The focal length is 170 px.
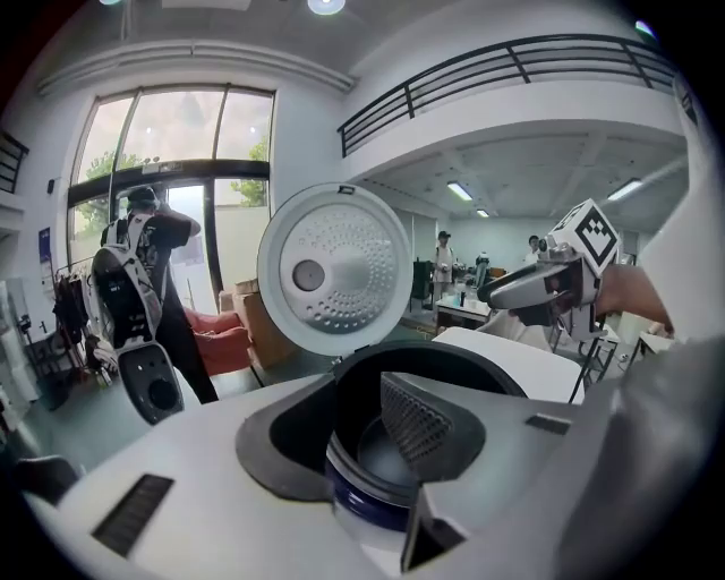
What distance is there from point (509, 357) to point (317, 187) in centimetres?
79.1

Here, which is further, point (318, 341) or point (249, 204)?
point (249, 204)

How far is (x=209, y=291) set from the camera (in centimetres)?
208.4

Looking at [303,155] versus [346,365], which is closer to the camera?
[346,365]

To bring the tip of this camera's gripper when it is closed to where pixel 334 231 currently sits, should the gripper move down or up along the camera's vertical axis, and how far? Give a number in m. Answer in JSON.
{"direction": "up", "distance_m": 0.141}

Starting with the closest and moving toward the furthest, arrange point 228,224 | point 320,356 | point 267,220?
point 320,356
point 228,224
point 267,220

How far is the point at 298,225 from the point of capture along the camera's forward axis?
0.697 ft

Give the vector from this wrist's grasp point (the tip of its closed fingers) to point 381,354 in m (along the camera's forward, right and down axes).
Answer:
(0.145, 0.029, 0.045)

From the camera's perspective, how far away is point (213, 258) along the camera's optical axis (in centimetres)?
205.6

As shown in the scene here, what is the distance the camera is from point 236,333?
1.127 meters

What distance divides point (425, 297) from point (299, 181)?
3.852 metres

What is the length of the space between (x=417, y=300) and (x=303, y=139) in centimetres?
436.5

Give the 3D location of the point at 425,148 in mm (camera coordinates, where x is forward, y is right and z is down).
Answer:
(1616, 811, -1687)

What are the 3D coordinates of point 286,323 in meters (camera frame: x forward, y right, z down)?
(0.209, -0.091, 0.042)

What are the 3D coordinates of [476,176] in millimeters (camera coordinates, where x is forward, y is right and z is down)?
(2511, 2265, -2179)

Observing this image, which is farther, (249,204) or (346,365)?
(249,204)

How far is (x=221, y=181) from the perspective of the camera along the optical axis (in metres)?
1.927

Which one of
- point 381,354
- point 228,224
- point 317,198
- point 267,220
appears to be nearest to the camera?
point 317,198

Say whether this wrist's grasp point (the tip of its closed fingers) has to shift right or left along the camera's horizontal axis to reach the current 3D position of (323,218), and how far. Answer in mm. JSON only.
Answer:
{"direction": "left", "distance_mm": 56}

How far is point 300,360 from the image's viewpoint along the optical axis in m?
1.721

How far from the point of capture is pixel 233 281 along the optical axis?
2.312m

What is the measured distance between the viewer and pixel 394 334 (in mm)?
2274

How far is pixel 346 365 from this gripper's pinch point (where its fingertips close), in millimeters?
136

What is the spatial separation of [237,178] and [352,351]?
123.96 inches

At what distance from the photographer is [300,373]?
152.6cm

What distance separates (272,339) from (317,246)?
1680 mm

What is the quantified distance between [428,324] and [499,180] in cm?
318.9
